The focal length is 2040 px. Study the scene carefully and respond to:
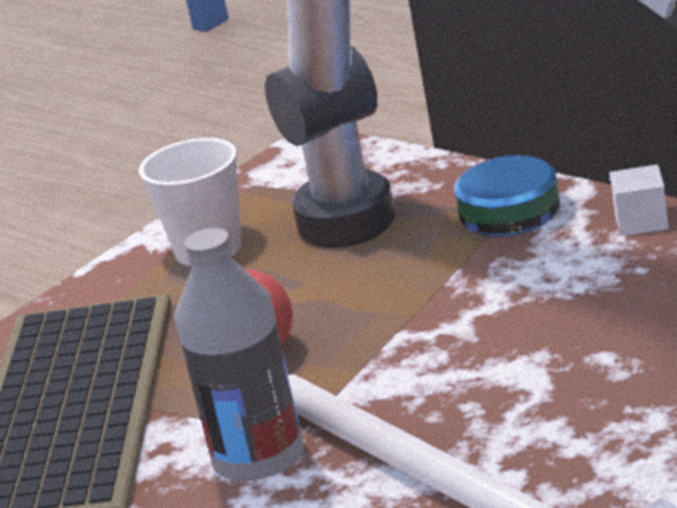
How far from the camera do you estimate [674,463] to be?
4.477 feet

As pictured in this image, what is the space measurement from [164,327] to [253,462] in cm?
23.8

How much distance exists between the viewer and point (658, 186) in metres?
1.63

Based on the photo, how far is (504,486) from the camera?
1.33 meters

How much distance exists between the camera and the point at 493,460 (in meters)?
1.41

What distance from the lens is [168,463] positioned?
58.00 inches

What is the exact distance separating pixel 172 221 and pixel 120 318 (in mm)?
111

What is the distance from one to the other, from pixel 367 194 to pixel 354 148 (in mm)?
43

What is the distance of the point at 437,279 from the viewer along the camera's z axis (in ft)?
5.38

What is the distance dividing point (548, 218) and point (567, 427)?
298 mm

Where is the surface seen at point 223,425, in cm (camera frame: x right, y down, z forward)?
(-8.0, 11.9, 141.6)

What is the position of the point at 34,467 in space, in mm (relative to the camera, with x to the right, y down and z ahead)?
(-220, 154, 1468)

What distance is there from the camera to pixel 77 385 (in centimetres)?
156.0

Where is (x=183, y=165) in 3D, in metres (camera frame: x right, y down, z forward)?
(-0.134, -0.076, 1.758)

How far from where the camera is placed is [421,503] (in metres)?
1.38

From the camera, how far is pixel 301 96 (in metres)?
1.65
